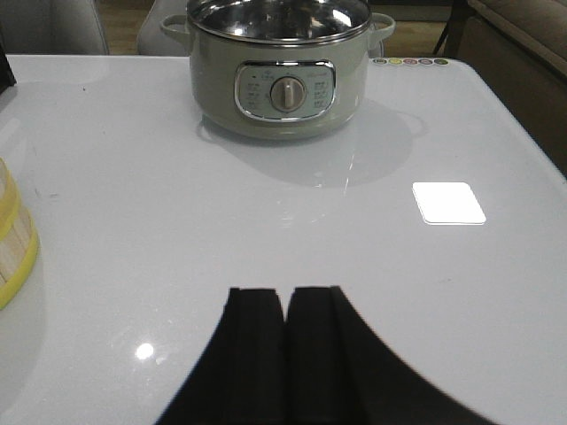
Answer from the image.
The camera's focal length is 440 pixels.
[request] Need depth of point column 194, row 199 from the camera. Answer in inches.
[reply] It's roughly 19.4 in from the lens.
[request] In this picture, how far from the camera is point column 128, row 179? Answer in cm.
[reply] Around 51.9 cm.
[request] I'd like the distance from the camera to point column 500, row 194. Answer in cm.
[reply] Estimated at 51.6 cm.
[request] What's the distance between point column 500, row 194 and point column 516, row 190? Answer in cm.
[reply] ~2.4 cm
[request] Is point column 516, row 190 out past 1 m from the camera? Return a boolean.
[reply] false
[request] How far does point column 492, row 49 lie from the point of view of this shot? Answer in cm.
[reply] Point column 492, row 49 sits about 140.9 cm away.
